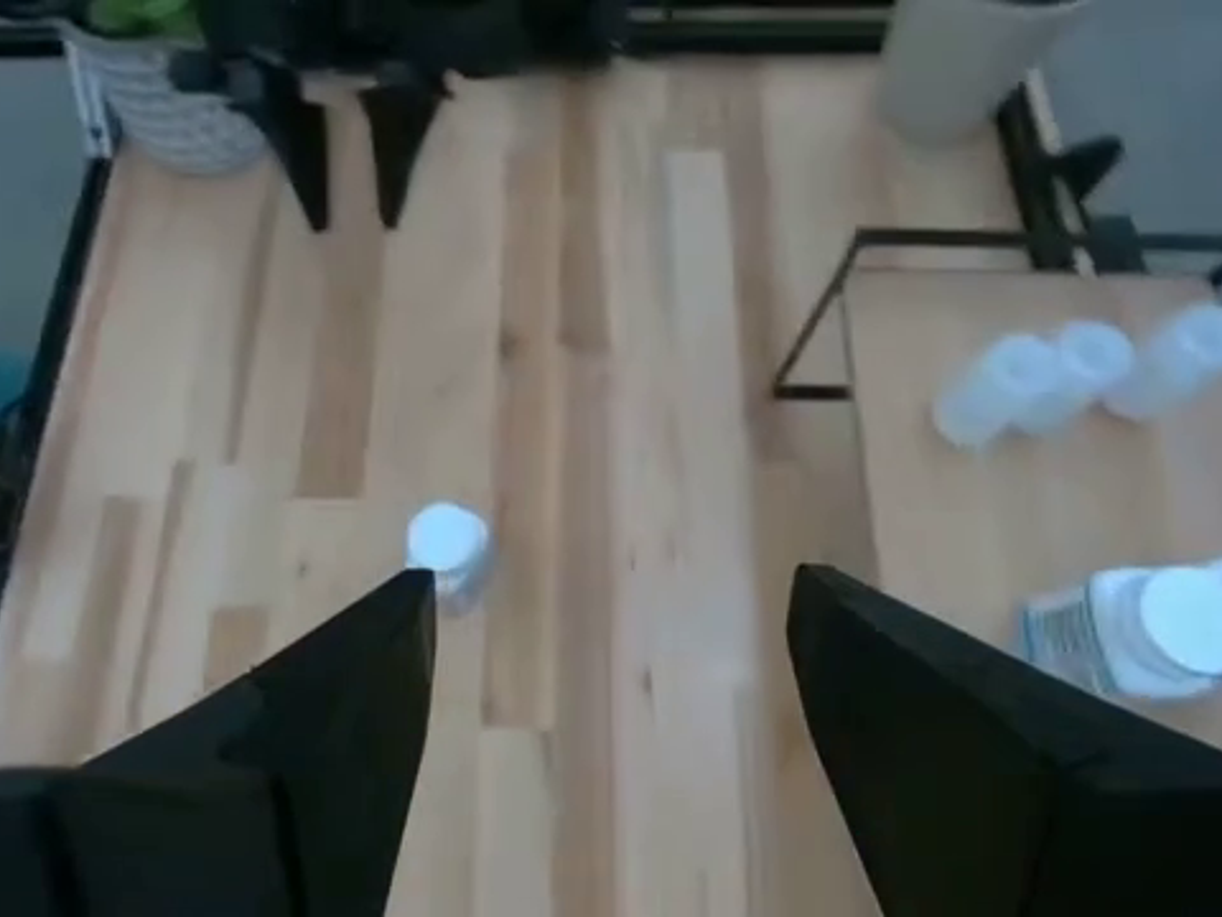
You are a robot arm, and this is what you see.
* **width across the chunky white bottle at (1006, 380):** 3.2 centimeters
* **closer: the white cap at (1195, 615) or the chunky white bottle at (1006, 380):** the white cap
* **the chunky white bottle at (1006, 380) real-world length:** 6.2 centimeters
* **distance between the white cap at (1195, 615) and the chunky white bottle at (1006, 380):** 11.6 centimeters
